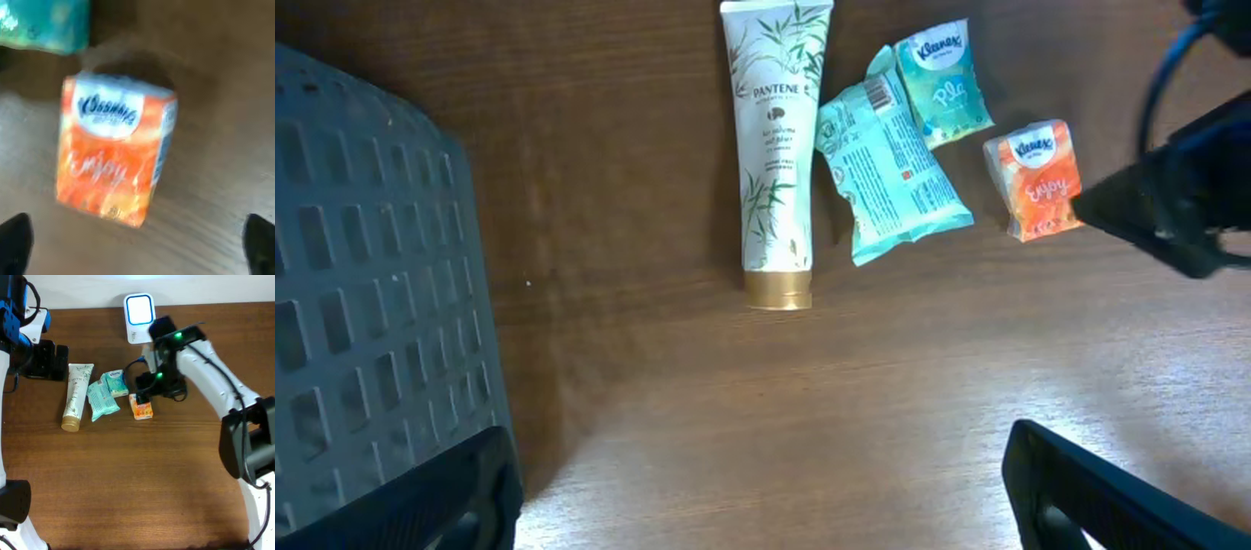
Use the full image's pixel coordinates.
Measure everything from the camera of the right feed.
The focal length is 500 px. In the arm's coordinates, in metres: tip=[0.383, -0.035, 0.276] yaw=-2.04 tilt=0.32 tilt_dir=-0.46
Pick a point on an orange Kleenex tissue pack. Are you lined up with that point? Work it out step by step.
Orange Kleenex tissue pack: at (1037, 181)
Spot straight below the gripper: (763, 280)
Offset right in the picture ~ 0.187 m
Offset up in the picture ~ 0.068 m
Picture right, in the arm's axes = (cos(yaw), sin(yaw)) = (cos(-2.04), sin(-2.04)) = (-0.452, -0.892)
Picture up, in the arm's axes = (-sin(yaw), cos(yaw)) = (0.892, -0.452)
Move = offset right * picture right + offset up * picture up = 0.187 * (-0.452, -0.892) + 0.068 * (0.892, -0.452) = (-0.024, -0.198) m
Goal = tip + move = (0.383, -0.035) + (-0.024, -0.198) = (0.359, -0.233) m
Length of the move = sqrt((-0.024)**2 + (-0.198)**2) = 0.199 m
Lined up (within 0.02 m)? 0.199 >= 0.02, so no
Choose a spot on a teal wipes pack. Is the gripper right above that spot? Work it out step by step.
Teal wipes pack: at (892, 161)
Spot straight below the gripper: (763, 280)
Offset right in the picture ~ 0.083 m
Offset up in the picture ~ 0.078 m
Picture right, in the arm's axes = (cos(yaw), sin(yaw)) = (cos(-2.04), sin(-2.04)) = (-0.452, -0.892)
Picture up, in the arm's axes = (-sin(yaw), cos(yaw)) = (0.892, -0.452)
Move = offset right * picture right + offset up * picture up = 0.083 * (-0.452, -0.892) + 0.078 * (0.892, -0.452) = (0.032, -0.109) m
Goal = tip + move = (0.383, -0.035) + (0.032, -0.109) = (0.415, -0.144) m
Length of the move = sqrt(0.032**2 + (-0.109)**2) = 0.114 m
Lined up (within 0.02 m)? 0.114 >= 0.02, so no
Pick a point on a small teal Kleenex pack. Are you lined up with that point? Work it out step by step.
Small teal Kleenex pack: at (944, 82)
Spot straight below the gripper: (763, 280)
Offset right in the picture ~ 0.117 m
Offset up in the picture ~ 0.130 m
Picture right, in the arm's axes = (cos(yaw), sin(yaw)) = (cos(-2.04), sin(-2.04)) = (-0.452, -0.892)
Picture up, in the arm's axes = (-sin(yaw), cos(yaw)) = (0.892, -0.452)
Move = offset right * picture right + offset up * picture up = 0.117 * (-0.452, -0.892) + 0.130 * (0.892, -0.452) = (0.063, -0.163) m
Goal = tip + move = (0.383, -0.035) + (0.063, -0.163) = (0.446, -0.198) m
Length of the move = sqrt(0.063**2 + (-0.163)**2) = 0.175 m
Lined up (within 0.02 m)? 0.175 >= 0.02, so no
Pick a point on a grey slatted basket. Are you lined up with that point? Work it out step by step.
Grey slatted basket: at (367, 275)
Spot straight below the gripper: (763, 280)
Offset right in the picture ~ -0.188 m
Offset up in the picture ~ 0.013 m
Picture right, in the arm's axes = (cos(yaw), sin(yaw)) = (cos(-2.04), sin(-2.04)) = (-0.452, -0.892)
Picture up, in the arm's axes = (-sin(yaw), cos(yaw)) = (0.892, -0.452)
Move = offset right * picture right + offset up * picture up = -0.188 * (-0.452, -0.892) + 0.013 * (0.892, -0.452) = (0.097, 0.162) m
Goal = tip + move = (0.383, -0.035) + (0.097, 0.162) = (0.480, 0.127) m
Length of the move = sqrt(0.097**2 + 0.162**2) = 0.189 m
Lined up (within 0.02 m)? 0.189 >= 0.02, so no
